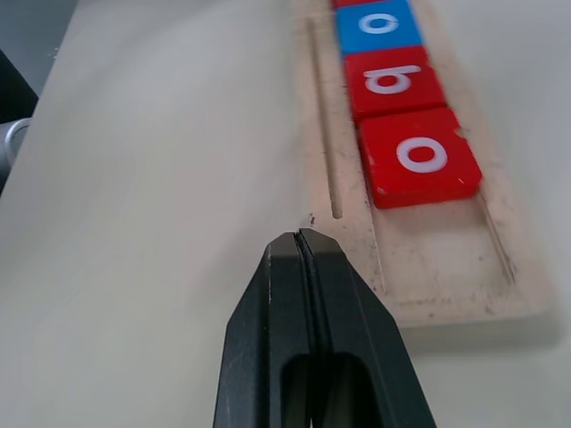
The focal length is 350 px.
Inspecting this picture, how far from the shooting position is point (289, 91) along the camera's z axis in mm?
150

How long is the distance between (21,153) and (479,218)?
19.4 cm

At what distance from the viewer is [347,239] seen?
0.348 ft

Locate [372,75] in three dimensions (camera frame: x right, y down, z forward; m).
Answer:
(0.034, -0.051, 0.129)

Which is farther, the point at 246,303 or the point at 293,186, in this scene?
the point at 293,186

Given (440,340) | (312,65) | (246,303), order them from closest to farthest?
(246,303)
(440,340)
(312,65)

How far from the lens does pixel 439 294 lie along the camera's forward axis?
3.88 inches

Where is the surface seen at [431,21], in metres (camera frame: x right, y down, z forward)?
(0.065, -0.083, 0.150)

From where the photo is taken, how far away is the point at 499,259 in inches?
3.93

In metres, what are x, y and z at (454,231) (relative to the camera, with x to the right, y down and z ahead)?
(0.053, 0.005, 0.107)

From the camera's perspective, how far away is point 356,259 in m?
0.102

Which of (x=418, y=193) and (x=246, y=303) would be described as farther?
(x=418, y=193)

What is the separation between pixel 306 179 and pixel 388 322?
2.63 inches

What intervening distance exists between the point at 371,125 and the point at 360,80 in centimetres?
2.1

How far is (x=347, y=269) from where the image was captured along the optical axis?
0.072 meters

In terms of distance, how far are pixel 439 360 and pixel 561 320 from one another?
3.4 centimetres

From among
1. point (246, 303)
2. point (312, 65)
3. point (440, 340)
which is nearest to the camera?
point (246, 303)

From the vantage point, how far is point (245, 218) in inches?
4.97

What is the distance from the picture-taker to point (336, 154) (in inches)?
4.82

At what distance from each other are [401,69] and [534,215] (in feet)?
0.219

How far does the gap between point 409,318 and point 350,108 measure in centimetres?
7.6

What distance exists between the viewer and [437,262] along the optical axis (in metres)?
0.103
